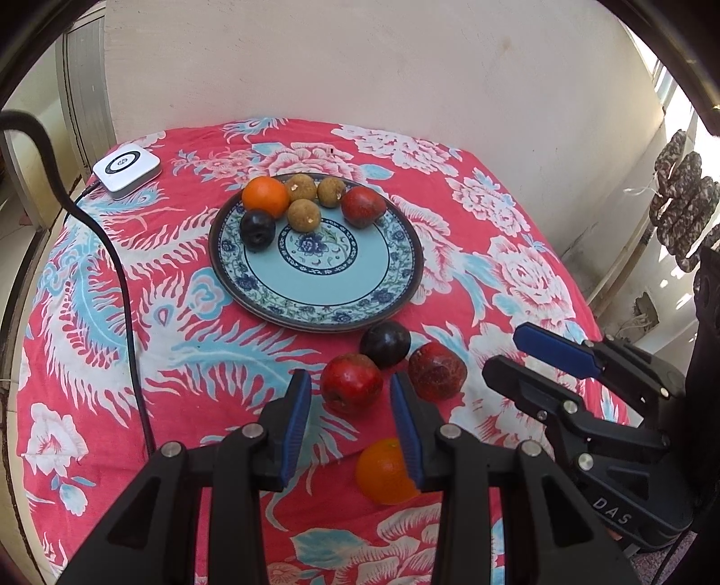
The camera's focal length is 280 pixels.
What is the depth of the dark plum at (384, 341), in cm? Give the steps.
Actual span ≈ 2.5 cm
Opposite edges: (368, 329), (404, 357)
Apparent span = sqrt((404 - 368)^2 + (357 - 329)^2) = 46 px
Distance = focal length * actual span / apparent span = 280 * 2.5 / 46 = 15.2 cm
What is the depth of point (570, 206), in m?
0.589
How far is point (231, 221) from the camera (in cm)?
17.8
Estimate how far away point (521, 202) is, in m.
0.540
